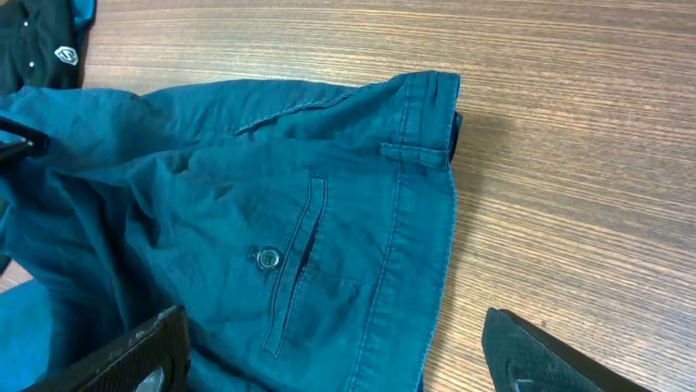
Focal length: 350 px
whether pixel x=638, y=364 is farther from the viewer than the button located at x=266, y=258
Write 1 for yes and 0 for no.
0

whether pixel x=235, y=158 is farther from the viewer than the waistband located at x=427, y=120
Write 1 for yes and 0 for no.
1

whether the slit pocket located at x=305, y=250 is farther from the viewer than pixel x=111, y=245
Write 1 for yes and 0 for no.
0

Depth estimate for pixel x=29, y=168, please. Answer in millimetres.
305 millimetres

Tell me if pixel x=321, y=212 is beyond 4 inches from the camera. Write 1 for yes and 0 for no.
1

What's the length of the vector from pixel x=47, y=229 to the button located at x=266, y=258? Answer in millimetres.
198 millimetres

